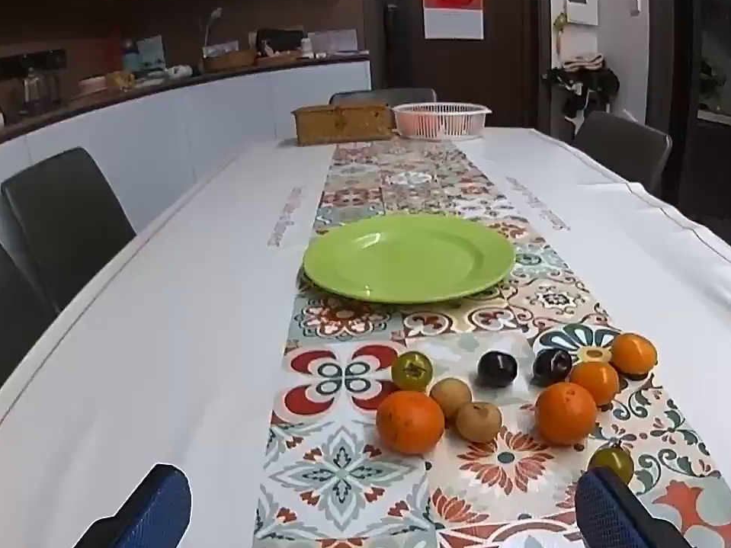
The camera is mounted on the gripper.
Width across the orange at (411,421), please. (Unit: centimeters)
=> Something like 4.0 centimeters.
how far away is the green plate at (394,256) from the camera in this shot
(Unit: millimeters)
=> That's 504 millimeters.
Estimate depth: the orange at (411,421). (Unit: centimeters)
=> I'd say 26.2 centimeters.
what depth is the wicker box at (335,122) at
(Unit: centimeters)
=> Around 112.6 centimeters.
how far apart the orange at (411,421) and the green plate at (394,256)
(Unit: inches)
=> About 10.9 inches, straight-line.
